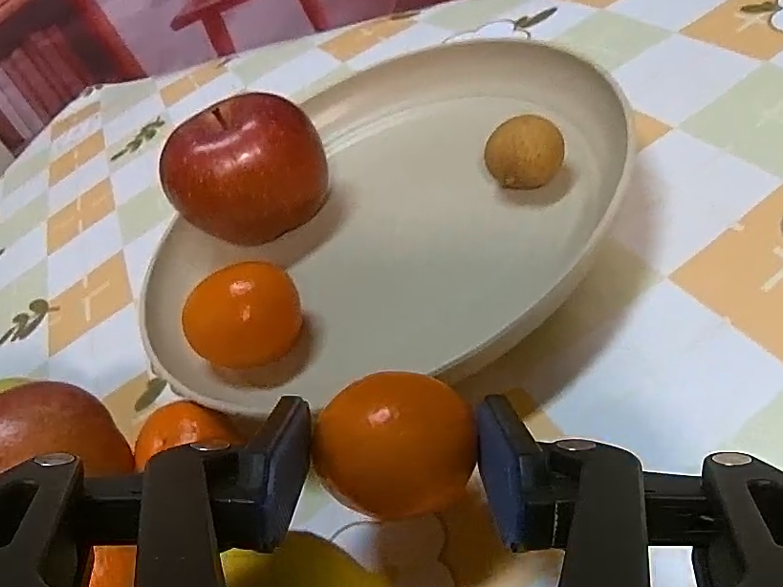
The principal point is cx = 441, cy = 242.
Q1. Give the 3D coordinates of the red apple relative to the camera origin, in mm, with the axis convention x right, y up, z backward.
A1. (-57, 30, -269)

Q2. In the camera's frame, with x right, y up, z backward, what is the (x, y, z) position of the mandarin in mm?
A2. (-51, -22, -234)

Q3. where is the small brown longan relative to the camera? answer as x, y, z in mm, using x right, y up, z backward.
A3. (46, 34, -246)

